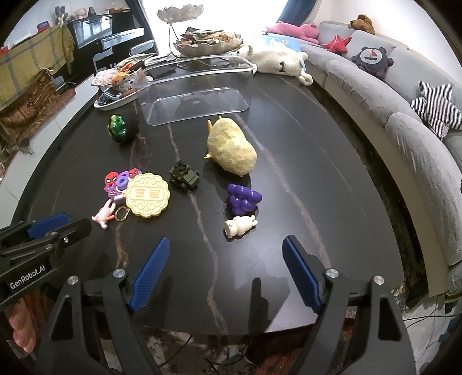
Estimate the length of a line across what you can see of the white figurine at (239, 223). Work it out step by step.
Physical span ≈ 1.9 cm
Edge pixels: (236, 216), (244, 233)
Span in pixels = sqrt((244 - 236)^2 + (233 - 216)^2) = 19 px
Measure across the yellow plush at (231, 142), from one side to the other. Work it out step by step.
Physical span ≈ 5.3 cm
Edge pixels: (218, 164), (240, 129)
Span in pixels = sqrt((240 - 218)^2 + (164 - 129)^2) = 41 px
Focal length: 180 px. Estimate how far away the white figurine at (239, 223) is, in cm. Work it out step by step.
Depth = focal length * physical span / span in pixels = 180 * 1.9 / 19 = 18.0 cm
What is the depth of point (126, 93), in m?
0.400
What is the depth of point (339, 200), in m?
0.211
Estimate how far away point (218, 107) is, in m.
0.323
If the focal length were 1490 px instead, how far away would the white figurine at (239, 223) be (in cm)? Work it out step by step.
Depth = focal length * physical span / span in pixels = 1490 * 1.9 / 19 = 149.0 cm
